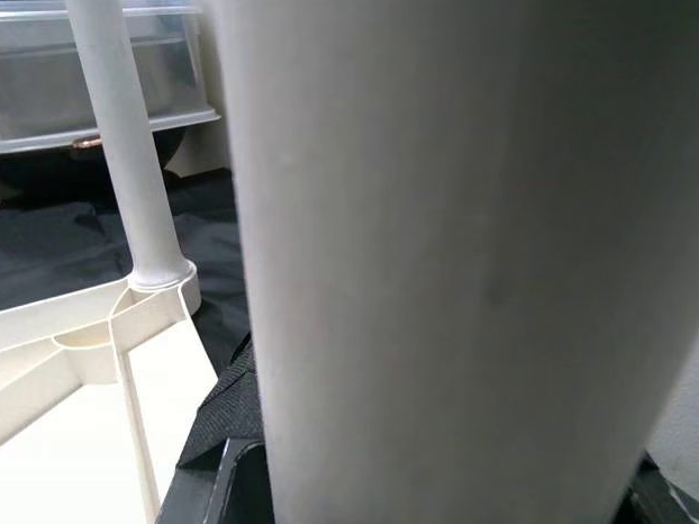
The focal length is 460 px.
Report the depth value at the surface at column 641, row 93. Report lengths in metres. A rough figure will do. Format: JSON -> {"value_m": 0.04}
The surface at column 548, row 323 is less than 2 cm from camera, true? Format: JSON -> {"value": false}
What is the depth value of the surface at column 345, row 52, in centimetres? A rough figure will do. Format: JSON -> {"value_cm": 4}
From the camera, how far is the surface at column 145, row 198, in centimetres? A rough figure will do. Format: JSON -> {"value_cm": 28}
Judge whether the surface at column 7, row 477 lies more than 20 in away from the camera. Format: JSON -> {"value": false}
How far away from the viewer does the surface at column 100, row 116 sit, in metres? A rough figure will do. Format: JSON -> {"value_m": 0.27}
